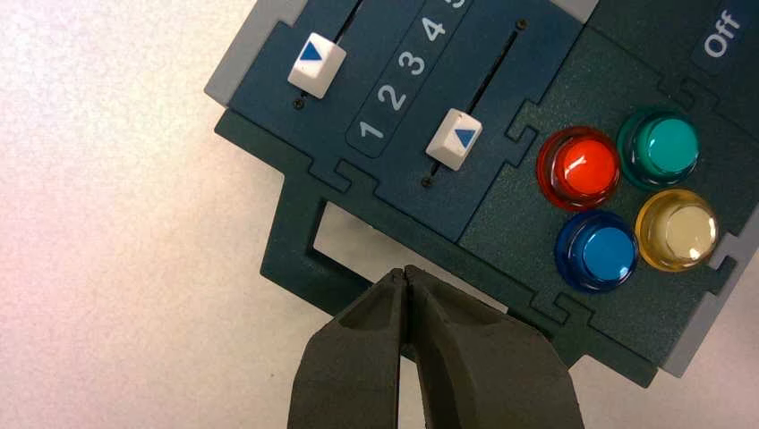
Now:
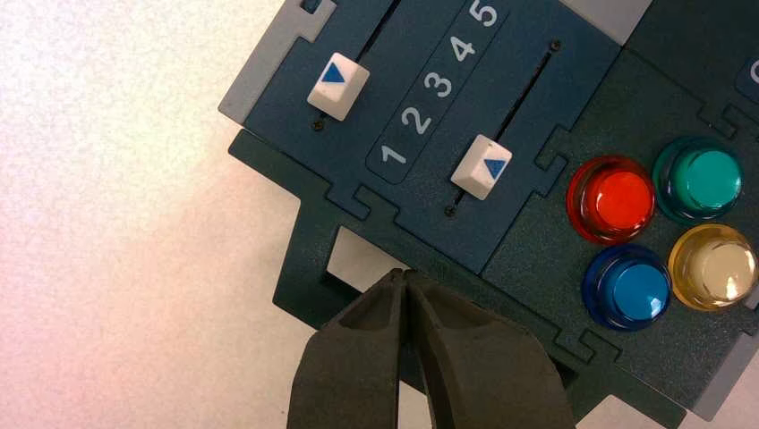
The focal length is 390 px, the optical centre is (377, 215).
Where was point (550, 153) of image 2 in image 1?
[520, 125]
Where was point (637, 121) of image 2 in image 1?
[601, 94]
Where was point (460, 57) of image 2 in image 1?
[432, 37]
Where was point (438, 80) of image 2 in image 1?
[411, 59]
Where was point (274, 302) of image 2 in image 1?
[262, 273]
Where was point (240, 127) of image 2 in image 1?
[225, 107]
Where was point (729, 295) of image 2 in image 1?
[693, 256]
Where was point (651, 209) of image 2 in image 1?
[616, 177]
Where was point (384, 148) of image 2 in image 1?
[362, 124]
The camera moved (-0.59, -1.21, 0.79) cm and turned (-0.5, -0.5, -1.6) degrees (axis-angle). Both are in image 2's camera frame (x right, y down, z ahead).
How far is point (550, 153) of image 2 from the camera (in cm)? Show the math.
In image 1: (520, 125)
Lens distortion: small
With the camera's turn undone = (520, 125) rotated by (0.5, 0.5, 1.6) degrees = (527, 125)
Shift in y = 125 - 153 = -28 px
Pixels from centre = 125 - 215 = -90 px
Depth = (focal length * move down - pixels from centre * move ahead) / shift = (390 * (-1.21) - (-90) * 0.79) / (-28) = (-471.9 - (-71.1)) / (-28) = -400.8 / (-28) = 14.3 cm
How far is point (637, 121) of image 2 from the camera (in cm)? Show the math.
In image 1: (601, 94)
Lens distortion: small
With the camera's turn undone = (601, 94) rotated by (0.5, 0.5, 1.6) degrees = (610, 96)
Shift in x = 610 - 637 = -27 px
Pixels from centre = 610 - 377 = 233 px
Depth = (focal length * move right - pixels from centre * move ahead) / shift = (390 * (-0.59) - 233 * 0.79) / (-27) = (-230.1 - 184.07) / (-27) = -414.17 / (-27) = 15.3 cm
